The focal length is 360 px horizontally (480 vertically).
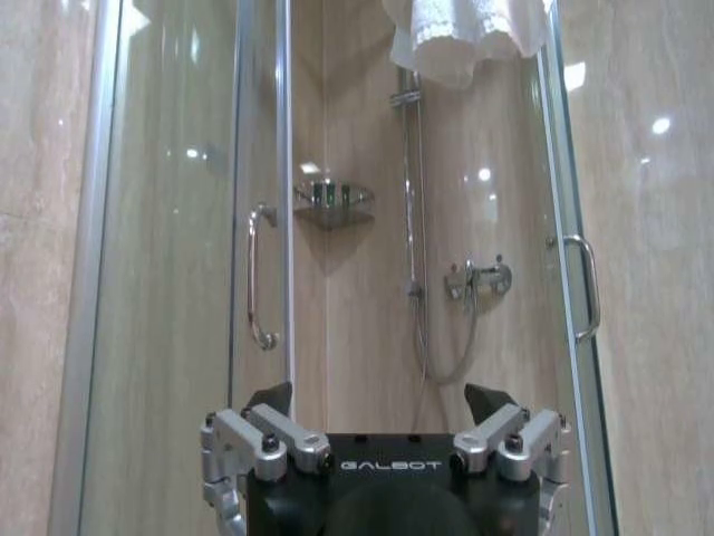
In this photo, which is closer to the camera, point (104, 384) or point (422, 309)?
point (104, 384)

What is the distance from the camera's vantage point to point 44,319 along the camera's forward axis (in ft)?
1.99

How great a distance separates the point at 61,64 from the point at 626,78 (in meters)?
1.34

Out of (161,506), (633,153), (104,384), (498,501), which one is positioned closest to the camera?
(498,501)

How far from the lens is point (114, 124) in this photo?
70.7 centimetres

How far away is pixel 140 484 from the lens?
20.51 inches

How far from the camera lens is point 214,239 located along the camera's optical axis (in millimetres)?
528

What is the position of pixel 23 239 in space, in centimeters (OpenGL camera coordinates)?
(-56.8, 3.7, -59.7)

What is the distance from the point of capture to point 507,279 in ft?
3.54

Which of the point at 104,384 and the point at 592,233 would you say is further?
the point at 592,233

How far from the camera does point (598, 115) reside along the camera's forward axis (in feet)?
3.40

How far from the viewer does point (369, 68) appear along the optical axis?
4.703 feet

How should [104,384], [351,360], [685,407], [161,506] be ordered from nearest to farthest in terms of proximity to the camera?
[161,506]
[104,384]
[685,407]
[351,360]

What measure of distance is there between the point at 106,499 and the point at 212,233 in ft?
1.14

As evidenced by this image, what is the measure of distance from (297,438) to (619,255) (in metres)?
1.08

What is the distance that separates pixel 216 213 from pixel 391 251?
0.80 m

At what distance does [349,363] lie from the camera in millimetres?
1284

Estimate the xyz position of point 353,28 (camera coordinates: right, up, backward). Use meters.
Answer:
(-0.057, 0.746, -1.503)

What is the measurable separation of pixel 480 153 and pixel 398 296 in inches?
17.17

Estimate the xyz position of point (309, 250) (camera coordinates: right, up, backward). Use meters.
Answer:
(-0.207, 0.054, -1.329)

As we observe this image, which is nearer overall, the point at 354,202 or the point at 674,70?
the point at 674,70

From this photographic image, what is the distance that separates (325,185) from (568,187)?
819mm

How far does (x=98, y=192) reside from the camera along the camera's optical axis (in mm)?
677
